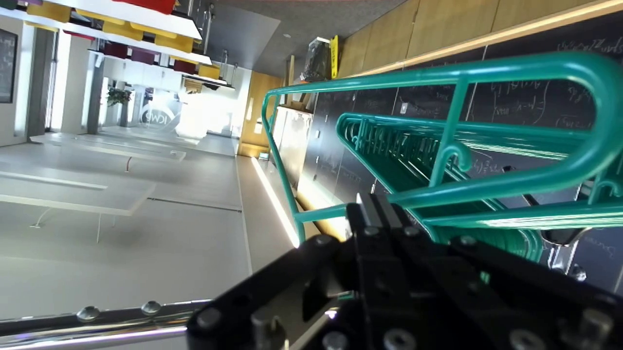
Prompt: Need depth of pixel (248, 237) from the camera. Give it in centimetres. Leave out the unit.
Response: 391.4

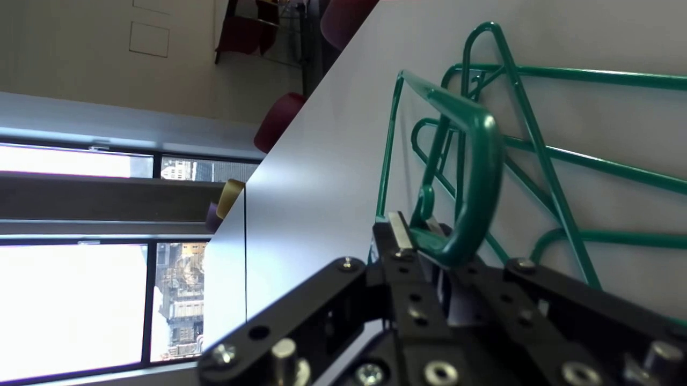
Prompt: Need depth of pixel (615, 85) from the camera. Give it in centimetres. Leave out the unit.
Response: 26.6

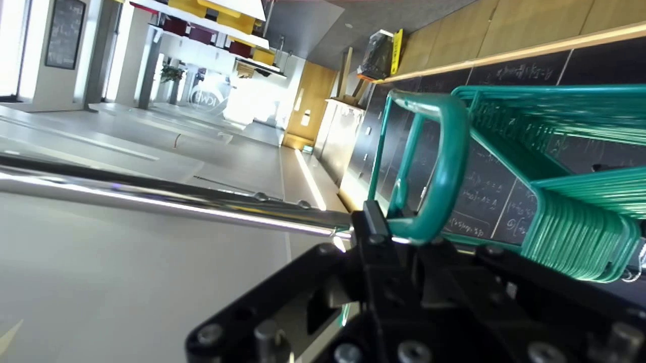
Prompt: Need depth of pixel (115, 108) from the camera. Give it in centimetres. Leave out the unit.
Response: 688.8

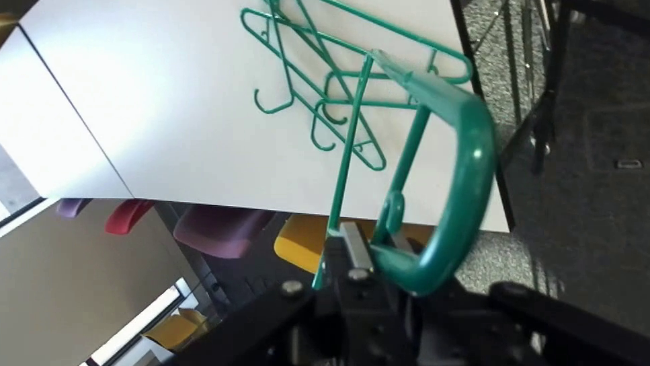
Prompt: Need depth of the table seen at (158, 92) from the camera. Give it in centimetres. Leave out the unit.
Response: 121.0

